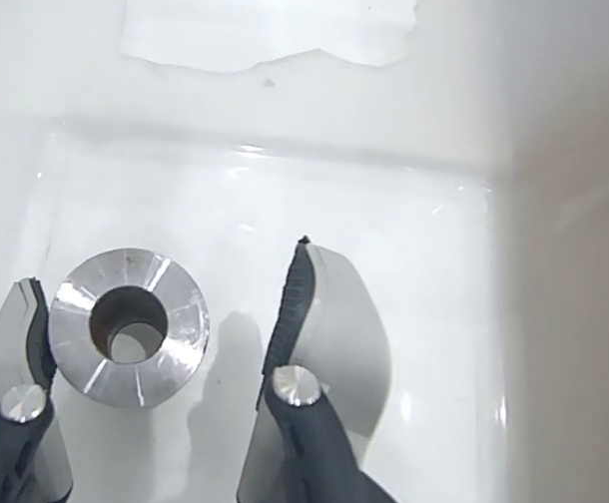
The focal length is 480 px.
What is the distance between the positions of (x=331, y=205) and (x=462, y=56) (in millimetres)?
63

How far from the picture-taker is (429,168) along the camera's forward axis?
0.20m

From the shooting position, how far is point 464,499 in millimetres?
164

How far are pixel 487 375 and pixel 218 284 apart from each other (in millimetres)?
98

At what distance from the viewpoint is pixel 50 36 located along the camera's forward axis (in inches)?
5.14

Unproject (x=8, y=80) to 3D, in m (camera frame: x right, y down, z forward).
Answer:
(-0.095, -0.057, 0.139)

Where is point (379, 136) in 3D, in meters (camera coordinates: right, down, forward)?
(0.025, -0.040, 0.182)

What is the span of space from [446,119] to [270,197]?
0.209 ft

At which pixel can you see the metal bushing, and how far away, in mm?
(129,386), 100 mm

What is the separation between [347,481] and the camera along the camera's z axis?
7.6 centimetres

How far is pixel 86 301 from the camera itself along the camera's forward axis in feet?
0.34

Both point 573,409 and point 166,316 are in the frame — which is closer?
point 166,316

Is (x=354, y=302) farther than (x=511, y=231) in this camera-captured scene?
No

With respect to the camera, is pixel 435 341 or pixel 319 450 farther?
pixel 435 341

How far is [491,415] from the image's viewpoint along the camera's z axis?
0.17 metres

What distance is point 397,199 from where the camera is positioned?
0.634ft

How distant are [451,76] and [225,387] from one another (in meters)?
0.12

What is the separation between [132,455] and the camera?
14.0 centimetres
